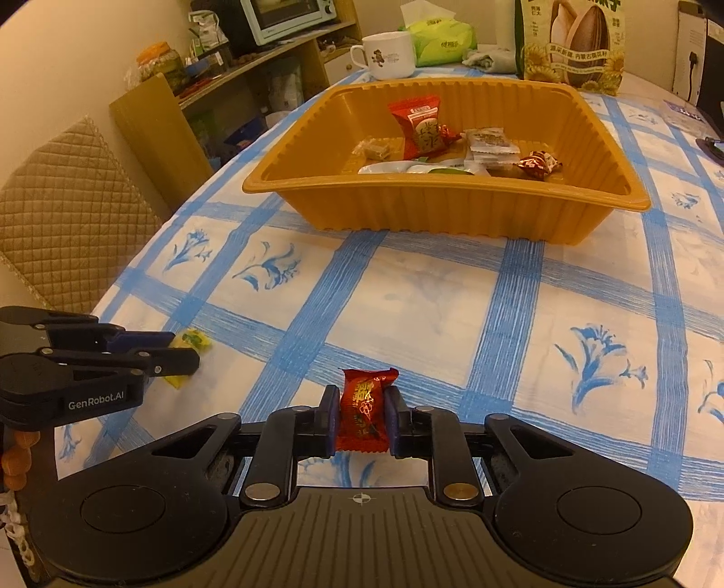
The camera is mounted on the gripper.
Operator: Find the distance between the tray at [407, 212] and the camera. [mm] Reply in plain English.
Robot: Approximately 226 mm.
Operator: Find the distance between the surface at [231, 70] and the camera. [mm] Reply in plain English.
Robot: Approximately 727 mm.
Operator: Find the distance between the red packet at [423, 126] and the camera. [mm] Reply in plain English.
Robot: Approximately 269 mm.
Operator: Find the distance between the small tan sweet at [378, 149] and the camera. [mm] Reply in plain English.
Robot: Approximately 316 mm.
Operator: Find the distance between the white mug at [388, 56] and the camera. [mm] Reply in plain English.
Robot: Approximately 439 mm.
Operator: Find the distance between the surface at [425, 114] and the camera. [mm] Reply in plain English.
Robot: Approximately 266 mm.
